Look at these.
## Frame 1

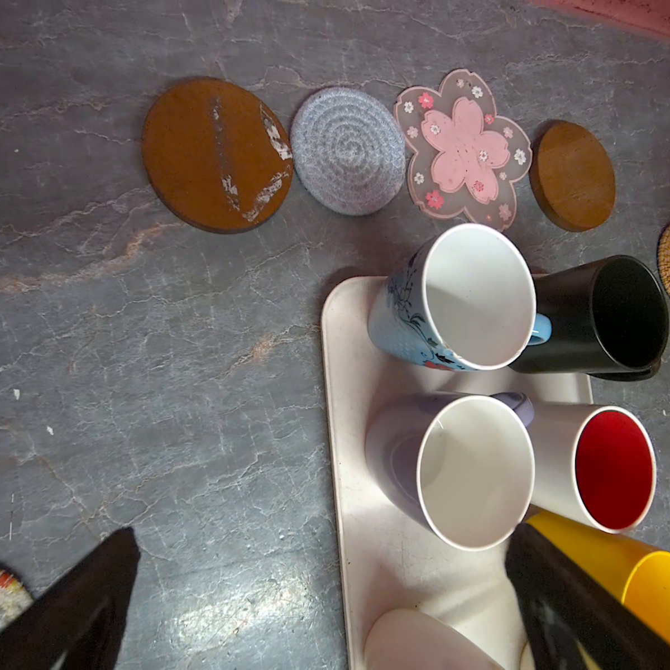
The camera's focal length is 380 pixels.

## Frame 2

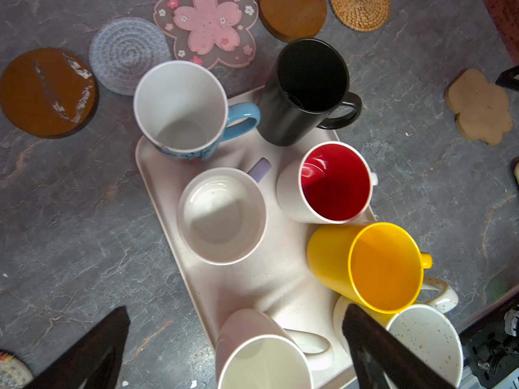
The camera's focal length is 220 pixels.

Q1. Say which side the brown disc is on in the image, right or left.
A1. left

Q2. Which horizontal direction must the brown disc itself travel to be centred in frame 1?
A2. left

